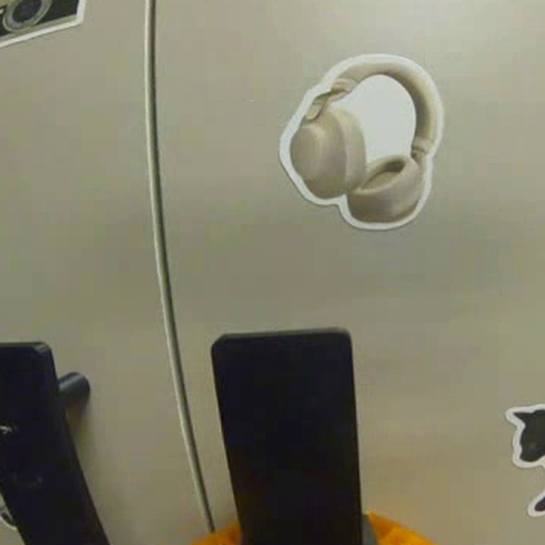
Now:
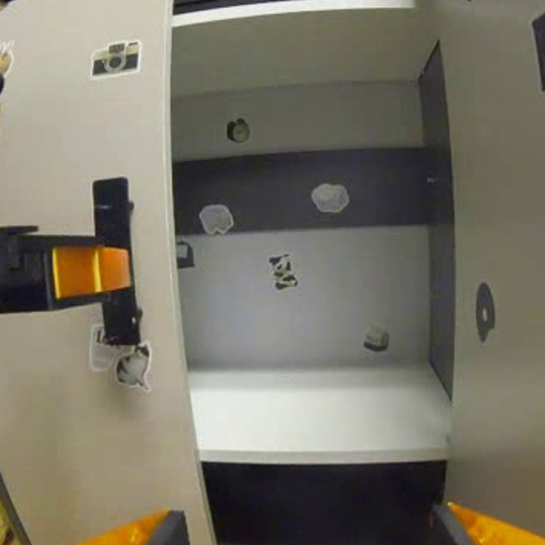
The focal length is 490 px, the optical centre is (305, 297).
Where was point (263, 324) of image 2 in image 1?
hidden
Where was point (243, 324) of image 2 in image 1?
hidden
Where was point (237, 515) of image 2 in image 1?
out of view
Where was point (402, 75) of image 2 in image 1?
hidden
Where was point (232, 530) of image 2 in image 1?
out of view
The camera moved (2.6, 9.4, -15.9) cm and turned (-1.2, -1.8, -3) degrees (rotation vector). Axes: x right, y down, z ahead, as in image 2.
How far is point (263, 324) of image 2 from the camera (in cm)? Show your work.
In image 1: hidden, so can't triangulate
Depth ≈ 67.5 cm
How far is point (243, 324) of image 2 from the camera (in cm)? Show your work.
In image 1: hidden, so can't triangulate
Depth ≈ 67.8 cm
